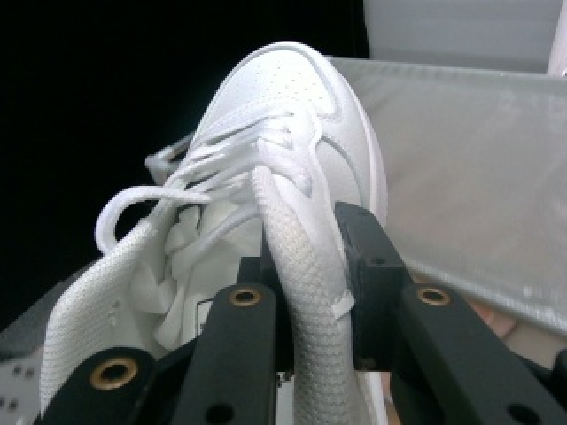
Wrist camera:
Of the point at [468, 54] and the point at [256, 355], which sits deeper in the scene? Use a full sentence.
Comparing how far the point at [468, 54] and the point at [256, 355] are from the camera, the farther is the point at [468, 54].
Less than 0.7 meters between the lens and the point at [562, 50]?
No
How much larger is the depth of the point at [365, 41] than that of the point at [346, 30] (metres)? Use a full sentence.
How much farther the point at [365, 41] is than the point at [346, 30] from the camera: 0.49 meters.
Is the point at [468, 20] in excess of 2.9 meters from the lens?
No
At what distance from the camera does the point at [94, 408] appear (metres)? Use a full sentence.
From the lens, the point at [94, 408] is about 0.05 meters away.
